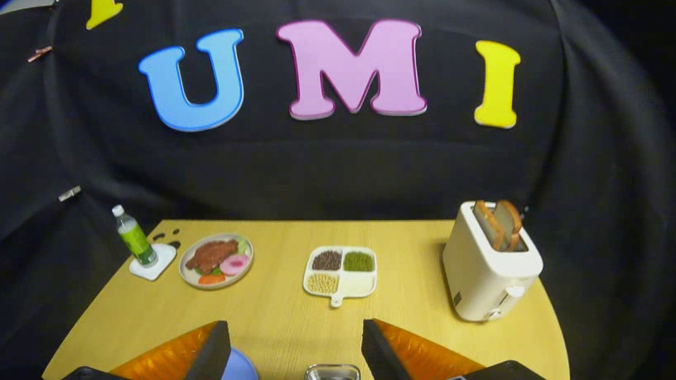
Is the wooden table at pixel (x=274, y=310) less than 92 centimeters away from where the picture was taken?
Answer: yes
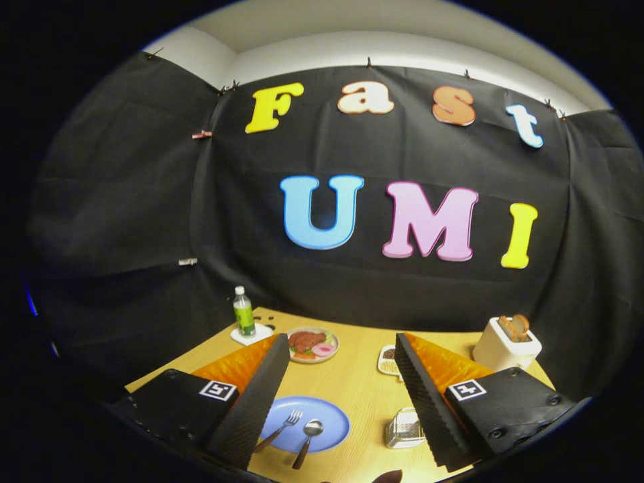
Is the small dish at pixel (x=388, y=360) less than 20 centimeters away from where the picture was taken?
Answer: no
